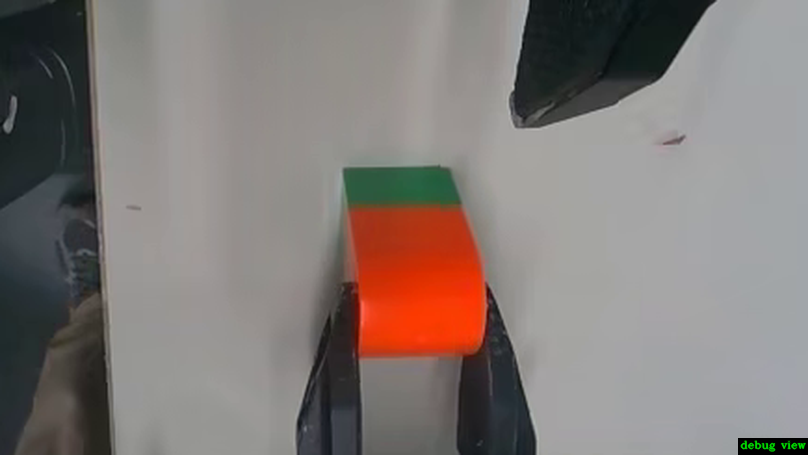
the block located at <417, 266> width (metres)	0.032
